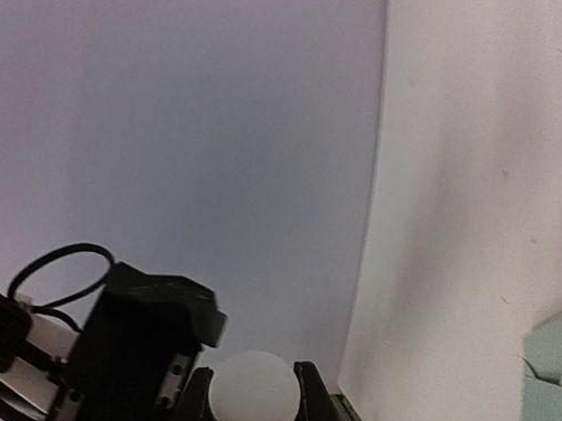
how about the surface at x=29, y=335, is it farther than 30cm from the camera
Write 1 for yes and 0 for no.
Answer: 0
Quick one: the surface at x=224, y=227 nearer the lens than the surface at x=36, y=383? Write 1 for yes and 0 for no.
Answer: 0
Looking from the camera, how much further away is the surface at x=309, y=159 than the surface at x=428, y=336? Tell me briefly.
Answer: I'd say 16.9cm.
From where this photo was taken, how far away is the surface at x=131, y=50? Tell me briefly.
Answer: Close to 51.2cm.
